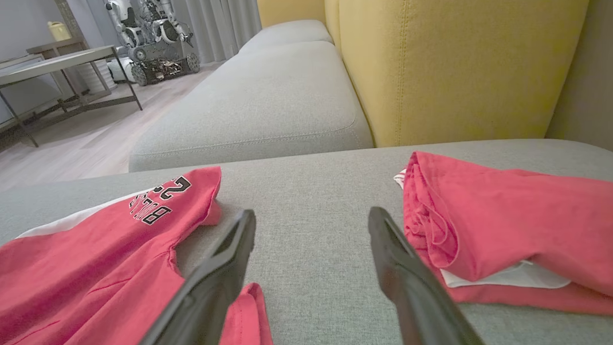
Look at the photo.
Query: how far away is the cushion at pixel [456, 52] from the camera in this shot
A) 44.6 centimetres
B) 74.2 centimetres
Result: A
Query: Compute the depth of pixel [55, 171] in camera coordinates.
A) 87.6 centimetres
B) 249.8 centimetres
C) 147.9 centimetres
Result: C
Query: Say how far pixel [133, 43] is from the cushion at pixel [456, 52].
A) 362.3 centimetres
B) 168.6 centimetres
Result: A
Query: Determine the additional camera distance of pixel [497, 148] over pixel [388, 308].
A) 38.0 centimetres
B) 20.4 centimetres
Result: B
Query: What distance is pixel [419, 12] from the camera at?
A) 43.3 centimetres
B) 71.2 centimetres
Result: A
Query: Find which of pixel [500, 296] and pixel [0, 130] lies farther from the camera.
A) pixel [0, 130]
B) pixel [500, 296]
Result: A
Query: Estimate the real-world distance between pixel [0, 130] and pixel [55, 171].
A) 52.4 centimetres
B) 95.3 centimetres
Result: B
